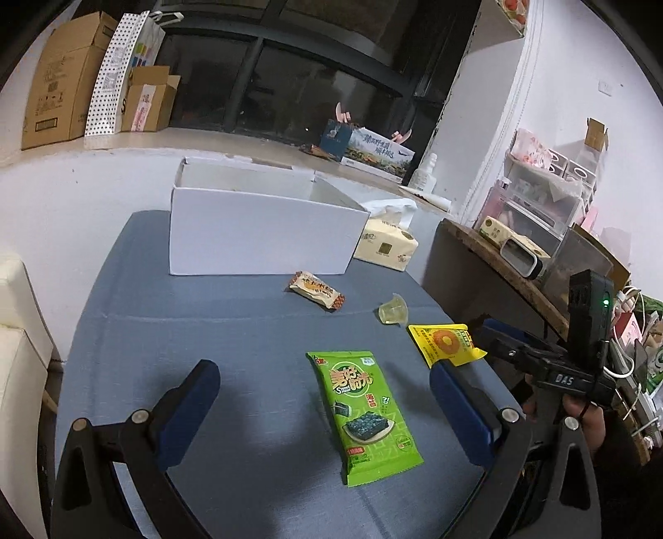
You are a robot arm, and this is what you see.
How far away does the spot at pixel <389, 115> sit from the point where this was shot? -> About 100.2 cm.
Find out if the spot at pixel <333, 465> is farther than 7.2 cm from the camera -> Yes.
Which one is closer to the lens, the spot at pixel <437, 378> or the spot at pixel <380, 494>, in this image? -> The spot at pixel <437, 378>.
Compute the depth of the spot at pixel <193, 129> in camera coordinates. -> About 71.2 cm.
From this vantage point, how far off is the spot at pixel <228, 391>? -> About 20.3 cm.
